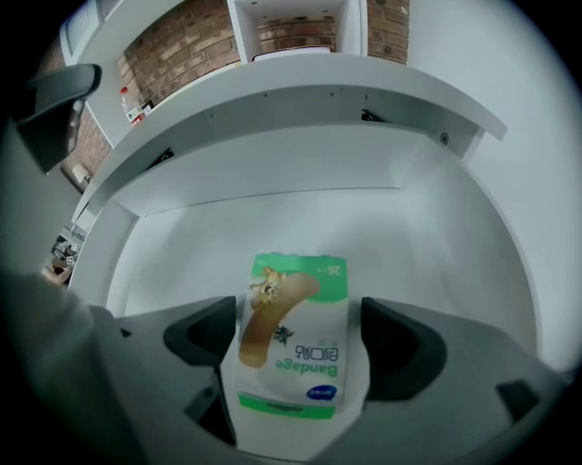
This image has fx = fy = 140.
[request] Where in the image do you see any box, and how far from the camera (in centimeters)?
[reply] (293, 336), 7.5 centimeters
[request] Which is more close to camera, the spot at pixel (257, 148) or the spot at pixel (253, 321)?
[reply] In this photo, of the spot at pixel (257, 148) and the spot at pixel (253, 321), the one closer to the camera is the spot at pixel (253, 321).
